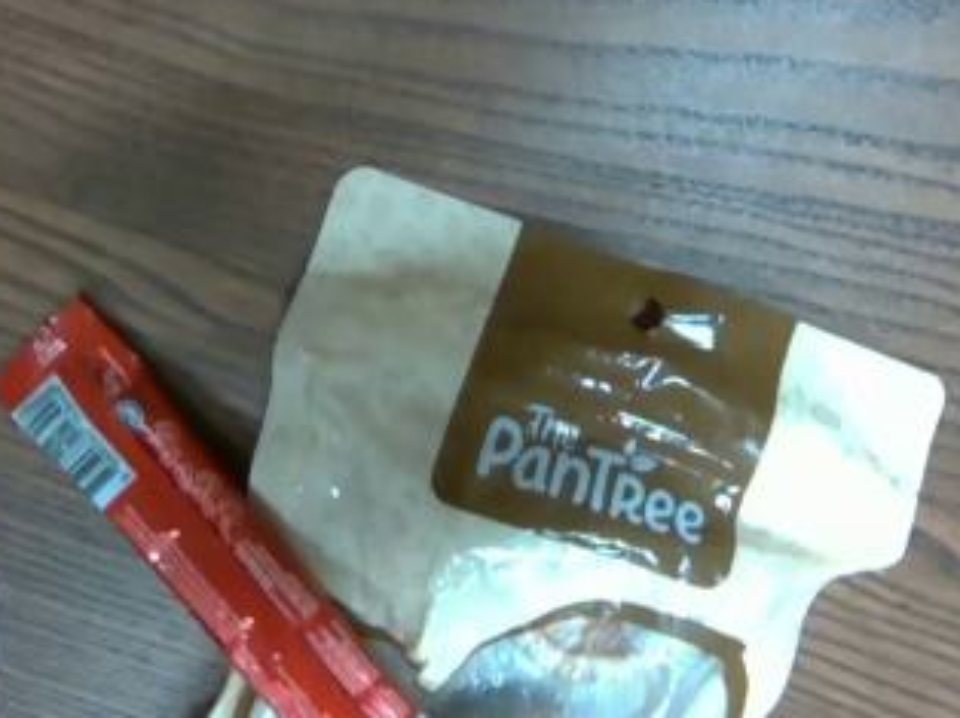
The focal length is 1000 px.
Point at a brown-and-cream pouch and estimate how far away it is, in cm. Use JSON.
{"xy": [582, 456], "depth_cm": 22.0}
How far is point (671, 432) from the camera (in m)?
0.222
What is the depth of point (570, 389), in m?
0.222
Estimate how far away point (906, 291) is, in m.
0.239
